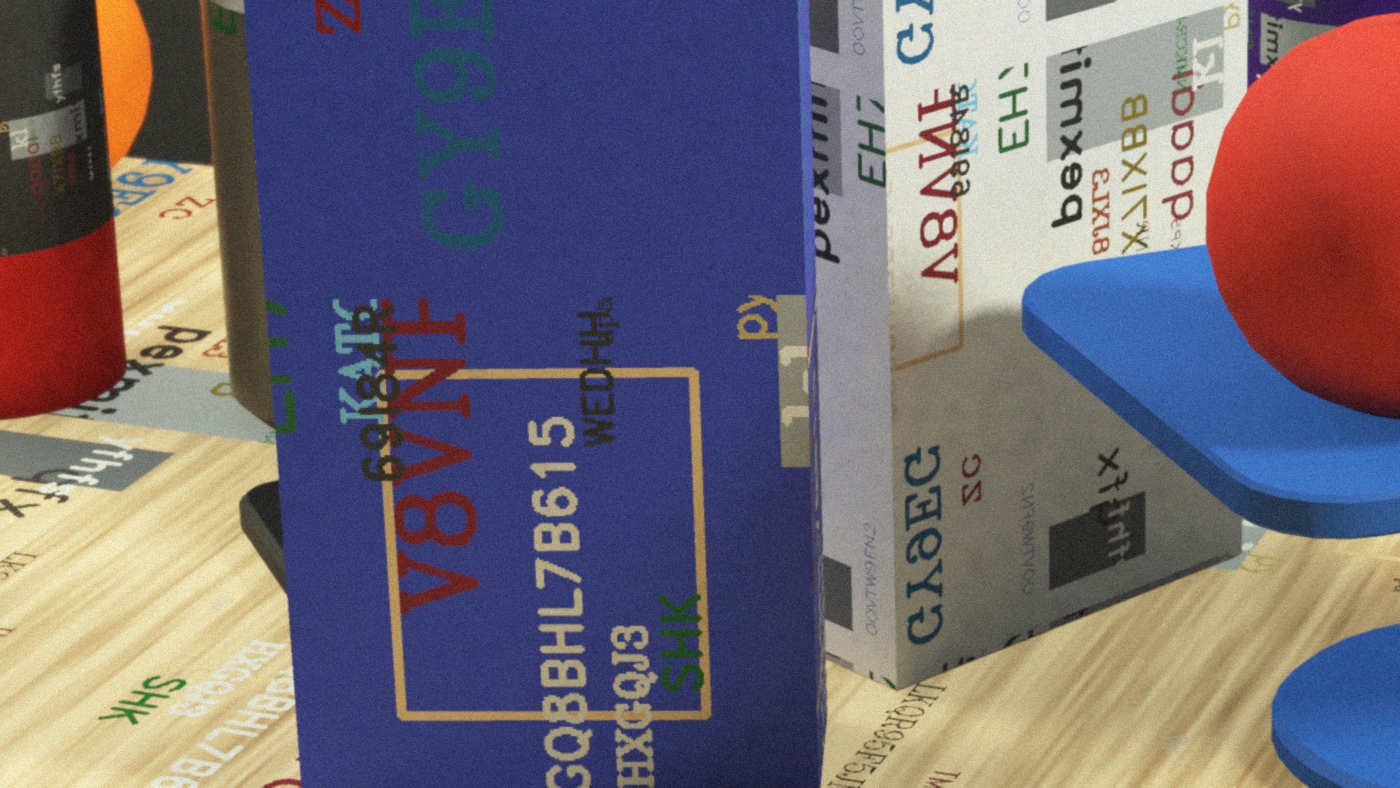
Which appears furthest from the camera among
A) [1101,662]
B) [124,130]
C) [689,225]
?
[124,130]

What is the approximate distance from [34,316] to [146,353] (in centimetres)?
5.0

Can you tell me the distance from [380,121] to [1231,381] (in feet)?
0.522

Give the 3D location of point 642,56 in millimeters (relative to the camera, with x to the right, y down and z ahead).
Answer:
(-10, -60, 789)

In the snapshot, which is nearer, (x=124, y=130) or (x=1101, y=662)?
(x=1101, y=662)

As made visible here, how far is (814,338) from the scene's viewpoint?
2.738ft

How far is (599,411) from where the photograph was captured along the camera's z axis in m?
0.814

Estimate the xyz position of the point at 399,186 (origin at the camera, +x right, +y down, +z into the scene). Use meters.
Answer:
(-0.054, -0.037, 0.800)

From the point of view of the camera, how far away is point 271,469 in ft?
3.307

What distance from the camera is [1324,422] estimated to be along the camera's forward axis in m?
0.780

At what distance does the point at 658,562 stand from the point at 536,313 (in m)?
0.053

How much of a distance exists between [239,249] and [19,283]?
0.189ft

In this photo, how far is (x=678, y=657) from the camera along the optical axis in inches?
32.69

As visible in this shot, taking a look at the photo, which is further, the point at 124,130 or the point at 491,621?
the point at 124,130

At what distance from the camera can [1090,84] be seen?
876 mm

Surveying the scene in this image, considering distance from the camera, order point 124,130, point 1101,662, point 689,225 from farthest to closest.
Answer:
point 124,130 > point 1101,662 > point 689,225

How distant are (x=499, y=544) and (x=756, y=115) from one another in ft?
0.315

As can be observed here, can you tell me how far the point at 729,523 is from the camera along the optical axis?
820 millimetres

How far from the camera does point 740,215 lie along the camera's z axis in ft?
2.619

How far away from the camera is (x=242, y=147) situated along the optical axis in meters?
0.998

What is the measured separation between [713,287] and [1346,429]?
116 mm

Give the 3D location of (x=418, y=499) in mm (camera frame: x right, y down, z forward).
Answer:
(-52, 19, 822)
